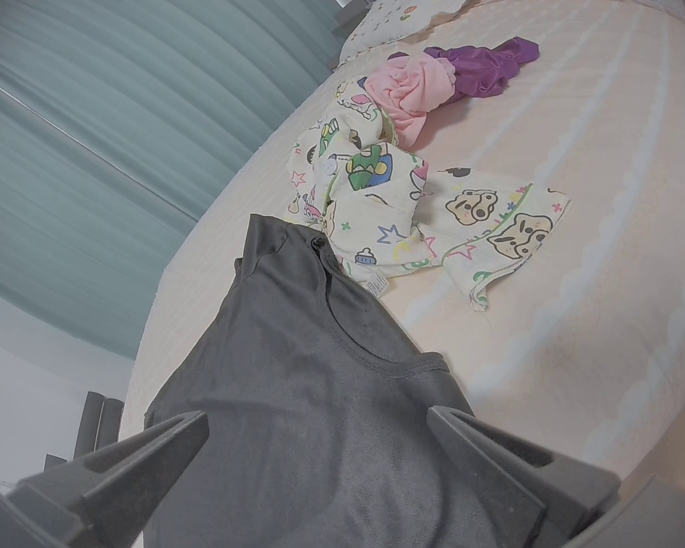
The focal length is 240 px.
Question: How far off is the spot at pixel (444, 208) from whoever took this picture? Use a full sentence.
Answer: Measured from the camera, the spot at pixel (444, 208) is 217 mm away.

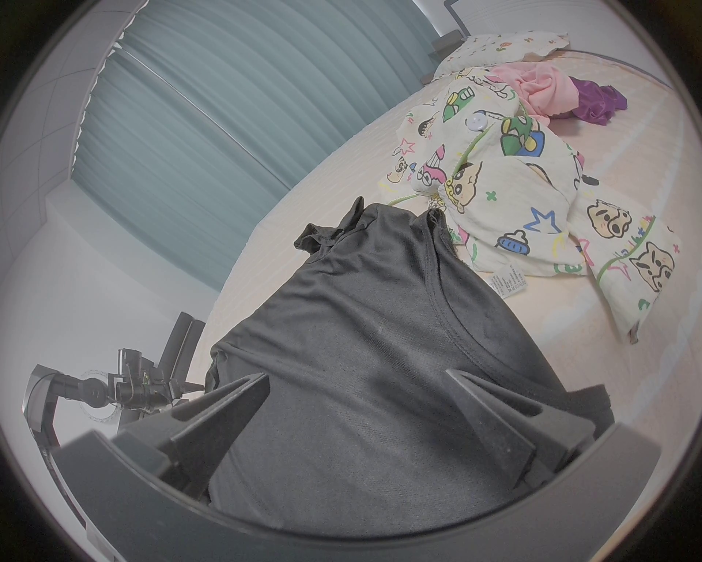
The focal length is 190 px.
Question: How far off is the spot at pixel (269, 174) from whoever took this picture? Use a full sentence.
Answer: Measured from the camera, the spot at pixel (269, 174) is 1325 mm away.

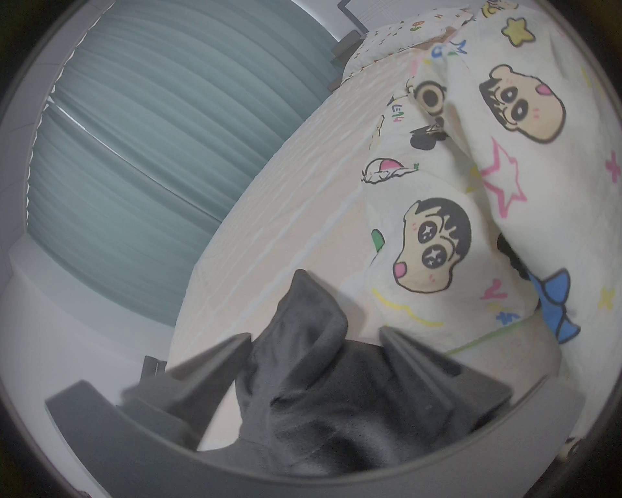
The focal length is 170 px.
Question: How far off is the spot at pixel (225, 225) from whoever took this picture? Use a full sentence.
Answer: Measured from the camera, the spot at pixel (225, 225) is 786 mm away.

